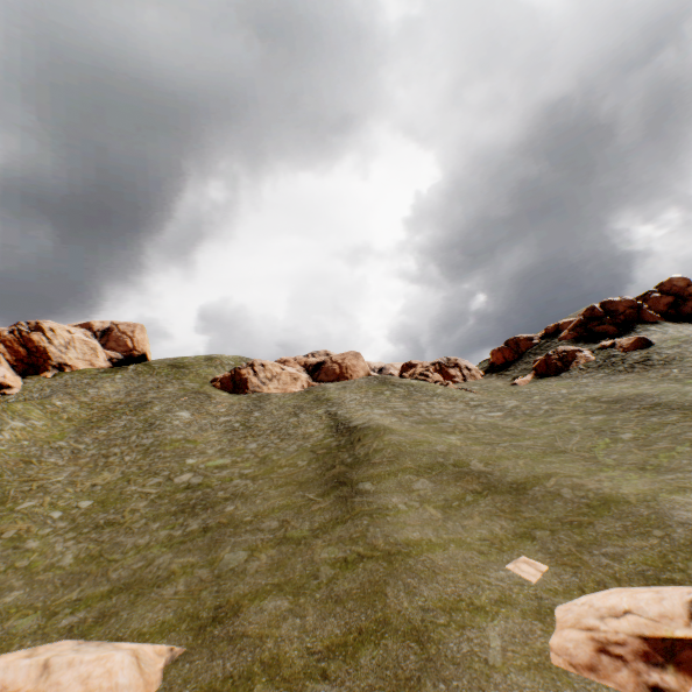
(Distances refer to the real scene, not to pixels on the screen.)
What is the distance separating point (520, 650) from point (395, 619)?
115 inches

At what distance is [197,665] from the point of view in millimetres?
9646

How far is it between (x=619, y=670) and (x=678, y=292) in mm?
62460

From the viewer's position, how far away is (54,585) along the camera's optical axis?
1548cm

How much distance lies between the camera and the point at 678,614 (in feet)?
25.4

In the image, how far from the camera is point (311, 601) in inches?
427

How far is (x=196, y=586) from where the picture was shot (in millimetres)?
13358

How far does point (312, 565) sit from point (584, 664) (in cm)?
808

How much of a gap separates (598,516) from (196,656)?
1328 cm

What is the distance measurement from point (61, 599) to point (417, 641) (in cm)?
1434

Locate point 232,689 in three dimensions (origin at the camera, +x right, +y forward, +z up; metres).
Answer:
(-2.63, 8.56, -7.99)

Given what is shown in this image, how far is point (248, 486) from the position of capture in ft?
73.5

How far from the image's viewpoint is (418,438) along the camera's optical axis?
920 inches

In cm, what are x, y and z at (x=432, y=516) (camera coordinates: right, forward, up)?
(345, 1462, -683)

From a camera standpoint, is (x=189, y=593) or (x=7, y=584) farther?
(x=7, y=584)

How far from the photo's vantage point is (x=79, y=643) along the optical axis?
987cm

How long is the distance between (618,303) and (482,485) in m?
45.5

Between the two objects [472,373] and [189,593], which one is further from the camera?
[472,373]

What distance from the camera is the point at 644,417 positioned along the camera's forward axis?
22448 mm

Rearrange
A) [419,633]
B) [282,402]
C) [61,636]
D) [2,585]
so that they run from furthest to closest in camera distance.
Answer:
[282,402] > [2,585] > [61,636] > [419,633]

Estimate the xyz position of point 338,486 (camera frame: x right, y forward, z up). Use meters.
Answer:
(-0.37, 18.57, -7.10)

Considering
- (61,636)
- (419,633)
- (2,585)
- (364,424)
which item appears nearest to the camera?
(419,633)

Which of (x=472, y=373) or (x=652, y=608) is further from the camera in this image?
(x=472, y=373)
